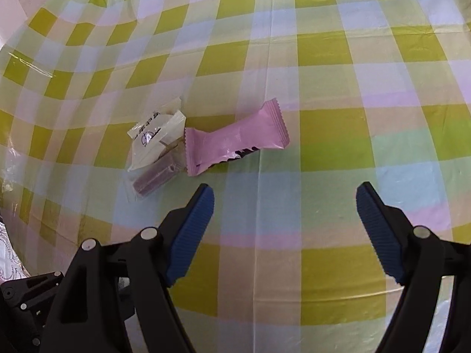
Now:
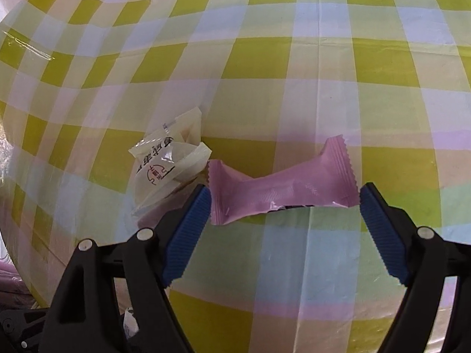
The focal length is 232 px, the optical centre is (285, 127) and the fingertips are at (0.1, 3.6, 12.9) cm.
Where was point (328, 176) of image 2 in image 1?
[266, 126]
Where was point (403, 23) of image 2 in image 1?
[342, 16]
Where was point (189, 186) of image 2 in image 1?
[172, 150]
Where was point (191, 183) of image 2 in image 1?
[174, 149]
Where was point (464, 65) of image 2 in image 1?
[397, 41]
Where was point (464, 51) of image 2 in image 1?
[397, 30]
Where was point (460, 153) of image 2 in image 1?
[391, 109]
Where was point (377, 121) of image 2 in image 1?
[314, 92]
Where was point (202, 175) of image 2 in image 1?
[181, 141]
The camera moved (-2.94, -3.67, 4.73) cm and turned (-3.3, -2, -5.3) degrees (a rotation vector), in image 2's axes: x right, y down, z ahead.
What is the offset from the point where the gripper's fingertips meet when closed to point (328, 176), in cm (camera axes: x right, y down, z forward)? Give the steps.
Same point in image 1: (266, 126)
Lens distortion: small
Without the rotation = (266, 126) rotated by (3.3, 2, 5.3) degrees = (275, 111)
Shift in y = 111 − 176 = -65 px
Pixels from centre = 111 − 127 = -16 px
Depth = (focal length × move down − pixels from centre × move ahead) / shift = (232 × (-3.67) − (-16) × 4.73) / (-65) = (-851.44 − (-75.68)) / (-65) = -775.76 / (-65) = 11.9 cm
Right of the camera = (x − centre x) × depth / focal length = (328 − 285) × 11.9 / 232 = 2.2 cm
Down from the camera = (y − centre y) × depth / focal length = (176 − 127) × 11.9 / 232 = 2.5 cm
Offset = (right, down, depth) − fingertips = (2.2, 2.5, 11.9) − (0.1, 3.6, 12.9) = (2.1, -1.1, -1.0) cm
Between the fingers? maybe
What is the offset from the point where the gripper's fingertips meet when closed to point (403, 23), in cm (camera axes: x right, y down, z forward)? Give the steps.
Same point in image 1: (342, 16)
Lens distortion: too large to triangulate
Depth by eye ≈ 19.9 cm
Right of the camera ≈ 12.1 cm
Down from the camera ≈ -10.8 cm
Offset = (right, down, depth) − fingertips = (12.1, -10.8, 19.9) − (0.1, 3.6, 12.9) = (12.0, -14.4, 7.0) cm
Between the fingers? no
